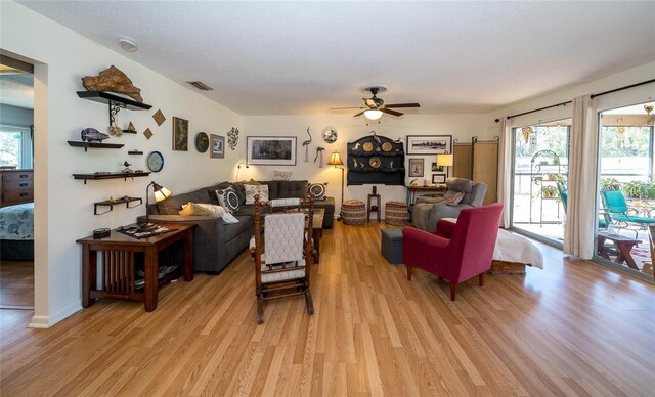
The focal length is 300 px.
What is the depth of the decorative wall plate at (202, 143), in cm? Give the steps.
Edge pixels: (201, 131), (201, 153)
True size: about 37.0 cm
Apparent size = 153 - 131 = 22 px
Distance from the camera = focal length * true size / apparent size = 300 * 37.0 / 22 = 504.5 cm
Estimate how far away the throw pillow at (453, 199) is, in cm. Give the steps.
Edge pixels: (442, 202), (464, 194)
True size: about 41.3 cm
Apparent size = sqrt((464 - 442)^2 + (202 - 194)^2) = 23 px
Distance from the camera = focal length * true size / apparent size = 300 * 41.3 / 23 = 538.7 cm
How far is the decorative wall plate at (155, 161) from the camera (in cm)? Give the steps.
Edge pixels: (155, 151), (155, 172)
True size: about 28.1 cm
Apparent size = 172 - 151 = 21 px
Distance from the camera = focal length * true size / apparent size = 300 * 28.1 / 21 = 401.4 cm
